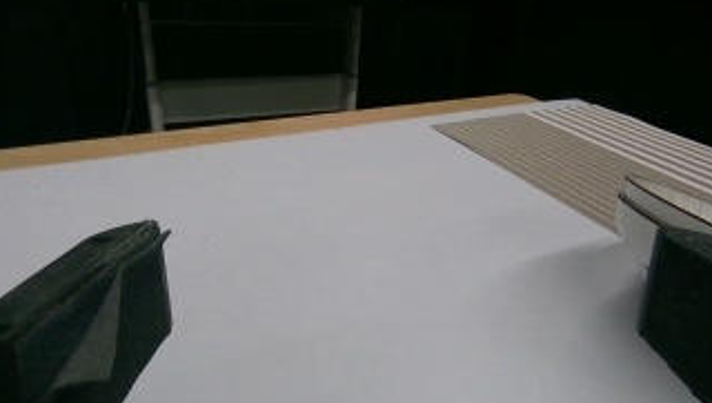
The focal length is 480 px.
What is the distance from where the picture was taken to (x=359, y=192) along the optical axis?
39.7 centimetres

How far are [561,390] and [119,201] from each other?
0.313 meters

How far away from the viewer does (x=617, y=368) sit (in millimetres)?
246

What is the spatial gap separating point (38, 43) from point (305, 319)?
4.903 feet

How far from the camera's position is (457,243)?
33.9 centimetres

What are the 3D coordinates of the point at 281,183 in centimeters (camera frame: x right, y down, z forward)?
(-6.1, -1.4, 39.9)

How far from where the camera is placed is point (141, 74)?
1566mm

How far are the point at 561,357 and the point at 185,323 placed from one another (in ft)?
0.646

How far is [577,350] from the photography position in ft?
0.838

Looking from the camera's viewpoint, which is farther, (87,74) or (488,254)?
(87,74)

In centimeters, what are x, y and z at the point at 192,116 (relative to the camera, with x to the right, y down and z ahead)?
(-57.2, -29.5, 169.8)

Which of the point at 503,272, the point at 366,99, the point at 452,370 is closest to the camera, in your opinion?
the point at 452,370

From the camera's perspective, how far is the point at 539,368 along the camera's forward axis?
0.791ft

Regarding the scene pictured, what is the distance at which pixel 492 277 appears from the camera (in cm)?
30.9

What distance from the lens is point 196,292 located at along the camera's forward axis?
0.884 ft

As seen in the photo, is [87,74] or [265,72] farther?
[265,72]

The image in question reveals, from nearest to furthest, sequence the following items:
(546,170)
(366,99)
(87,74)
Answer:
(546,170) → (87,74) → (366,99)

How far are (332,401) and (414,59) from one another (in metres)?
1.798

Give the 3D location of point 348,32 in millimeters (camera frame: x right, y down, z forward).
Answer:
(-29, -626, 1810)

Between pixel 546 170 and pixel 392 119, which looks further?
pixel 392 119

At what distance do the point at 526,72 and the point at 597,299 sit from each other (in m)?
1.198

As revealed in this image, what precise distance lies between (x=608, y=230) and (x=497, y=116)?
0.832ft

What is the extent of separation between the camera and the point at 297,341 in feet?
0.800
